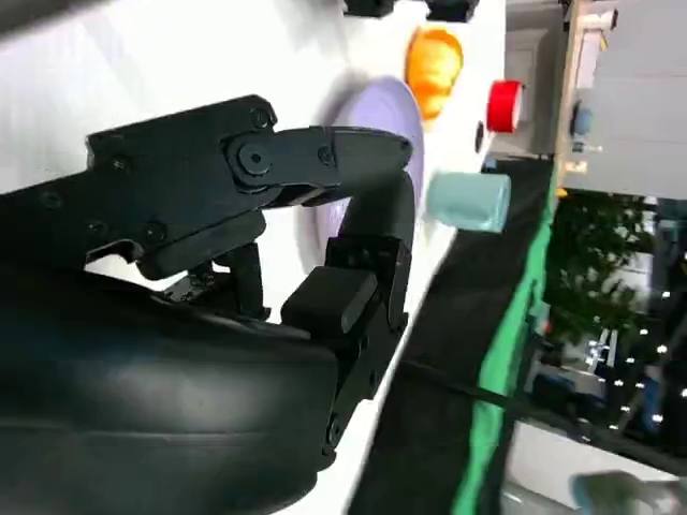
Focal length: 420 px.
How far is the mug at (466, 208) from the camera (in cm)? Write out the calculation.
True size ≈ 7.6 cm
Opposite edges: (465, 229), (470, 173)
Apparent size = √((470 − 465)² + (229 − 173)²) = 56 px
Distance = focal length × true size ÷ apparent size = 420 × 7.6 ÷ 56 = 57.0 cm
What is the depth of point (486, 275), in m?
1.021
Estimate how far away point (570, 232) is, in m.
4.151
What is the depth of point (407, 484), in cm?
83.2
